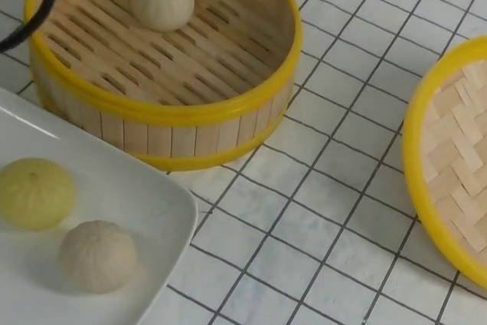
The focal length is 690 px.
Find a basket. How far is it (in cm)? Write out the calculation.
Location: (181, 93)
Endpoints: (31, 70), (294, 70)
Size in the image = 294 − 31 = 263 px
Actual size ≈ 20.5 cm
Distance = focal length × actual size ÷ size in the image = 690 × 20.5 ÷ 263 = 53.8 cm
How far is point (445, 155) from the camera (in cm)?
55.2
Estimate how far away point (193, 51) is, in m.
0.605
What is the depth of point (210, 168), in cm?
57.2
